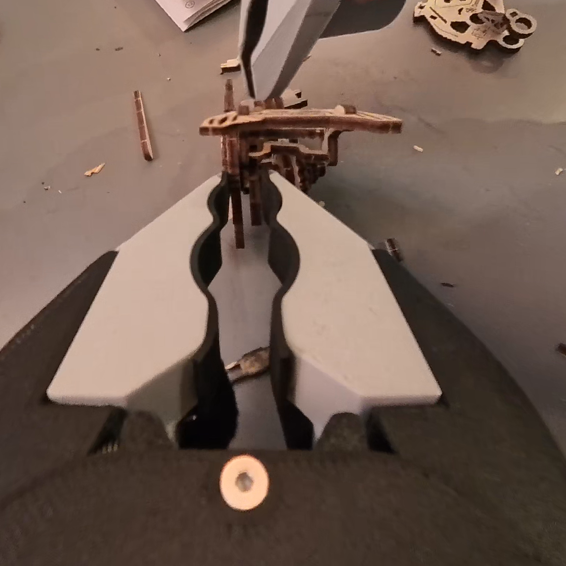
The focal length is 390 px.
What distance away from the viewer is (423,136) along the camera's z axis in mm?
192

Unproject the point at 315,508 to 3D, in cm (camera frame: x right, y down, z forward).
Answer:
(0.3, 2.6, 5.3)

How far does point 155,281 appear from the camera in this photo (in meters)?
0.08

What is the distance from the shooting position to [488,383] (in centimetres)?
7.3

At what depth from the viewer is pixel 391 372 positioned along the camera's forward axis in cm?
7.3

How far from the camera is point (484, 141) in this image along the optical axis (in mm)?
190

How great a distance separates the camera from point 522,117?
0.19 meters

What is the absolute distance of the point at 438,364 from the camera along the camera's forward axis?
7.4cm

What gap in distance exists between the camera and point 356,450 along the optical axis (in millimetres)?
62

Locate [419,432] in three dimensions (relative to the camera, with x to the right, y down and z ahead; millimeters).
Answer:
(20, 21, 66)

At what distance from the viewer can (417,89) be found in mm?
201

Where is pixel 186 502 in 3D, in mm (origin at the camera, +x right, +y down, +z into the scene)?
(-12, 26, 52)
